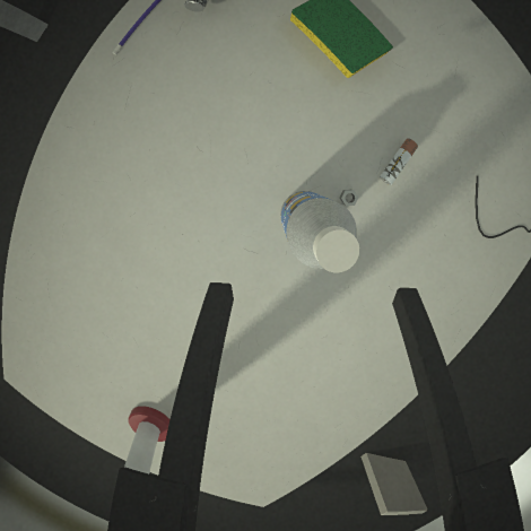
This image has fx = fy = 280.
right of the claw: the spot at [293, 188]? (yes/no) no
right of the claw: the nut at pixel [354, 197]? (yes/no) yes
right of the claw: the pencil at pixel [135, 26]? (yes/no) no
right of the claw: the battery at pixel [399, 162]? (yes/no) yes
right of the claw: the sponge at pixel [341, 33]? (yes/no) yes
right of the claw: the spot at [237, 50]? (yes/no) no
